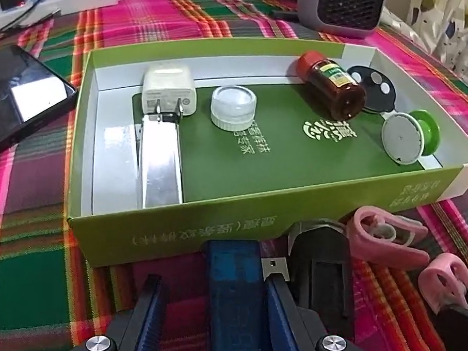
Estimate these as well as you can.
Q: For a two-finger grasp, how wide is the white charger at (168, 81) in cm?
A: It measures about 3.1cm.
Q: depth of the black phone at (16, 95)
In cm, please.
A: That's 19.9cm.
